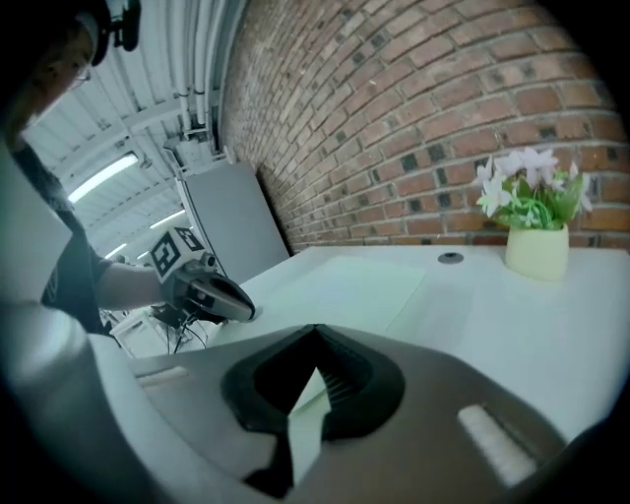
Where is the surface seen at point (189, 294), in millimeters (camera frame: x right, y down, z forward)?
(-193, 67, 186)

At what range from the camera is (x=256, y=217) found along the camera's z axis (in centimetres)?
103.9

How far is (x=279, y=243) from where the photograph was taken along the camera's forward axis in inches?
44.82

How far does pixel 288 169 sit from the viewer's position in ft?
2.53

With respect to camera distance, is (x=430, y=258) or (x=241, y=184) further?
(x=241, y=184)

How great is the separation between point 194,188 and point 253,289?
0.82 metres

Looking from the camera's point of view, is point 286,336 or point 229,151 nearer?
point 286,336

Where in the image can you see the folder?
[364, 280]

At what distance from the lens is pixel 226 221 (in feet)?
3.03

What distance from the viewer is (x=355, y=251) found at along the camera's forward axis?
564 millimetres

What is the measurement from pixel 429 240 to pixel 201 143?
282.6 cm

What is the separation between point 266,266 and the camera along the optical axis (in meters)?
1.08

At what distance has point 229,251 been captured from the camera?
36.92 inches

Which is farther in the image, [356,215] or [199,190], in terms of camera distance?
[199,190]

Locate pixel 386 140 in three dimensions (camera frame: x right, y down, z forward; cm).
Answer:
(20.1, -31.3, 33.8)

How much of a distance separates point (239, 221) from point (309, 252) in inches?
22.23

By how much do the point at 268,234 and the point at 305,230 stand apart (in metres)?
0.33

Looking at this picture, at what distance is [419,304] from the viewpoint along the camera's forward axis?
21.2 cm
